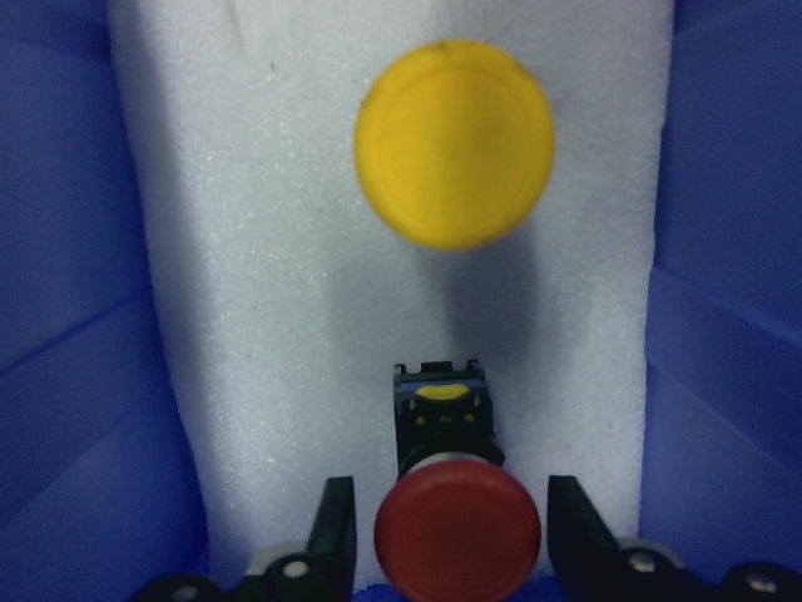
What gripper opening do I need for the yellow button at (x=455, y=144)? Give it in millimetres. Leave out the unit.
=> 39
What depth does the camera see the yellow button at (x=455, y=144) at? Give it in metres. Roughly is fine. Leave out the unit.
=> 0.11
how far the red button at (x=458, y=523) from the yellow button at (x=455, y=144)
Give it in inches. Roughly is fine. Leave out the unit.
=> 3
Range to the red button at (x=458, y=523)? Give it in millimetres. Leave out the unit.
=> 135
